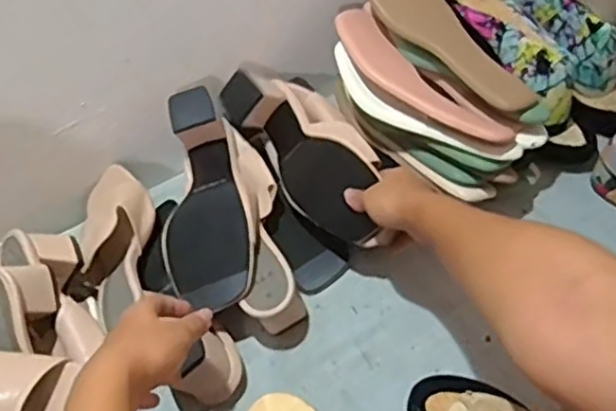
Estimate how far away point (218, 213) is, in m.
0.662
